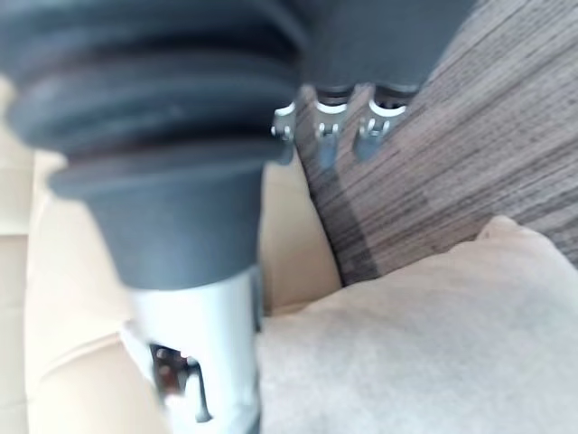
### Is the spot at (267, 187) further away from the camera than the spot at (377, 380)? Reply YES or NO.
YES

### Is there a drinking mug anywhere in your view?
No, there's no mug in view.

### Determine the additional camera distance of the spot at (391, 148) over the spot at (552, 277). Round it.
~0.20 meters

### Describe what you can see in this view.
A dark ribbed sleeve and a silver-white metal part fill much of the left side, with three metal-tipped dark fingers near the top. Behind them are smooth cream upholstery and a pale, soft, pillow-like item at the lower right. A streaky grey-brown surface fills the upper right, and the picture is somewhat blurry.

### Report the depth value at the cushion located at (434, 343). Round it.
~0.13 meters

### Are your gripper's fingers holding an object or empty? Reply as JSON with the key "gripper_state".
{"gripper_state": "empty"}

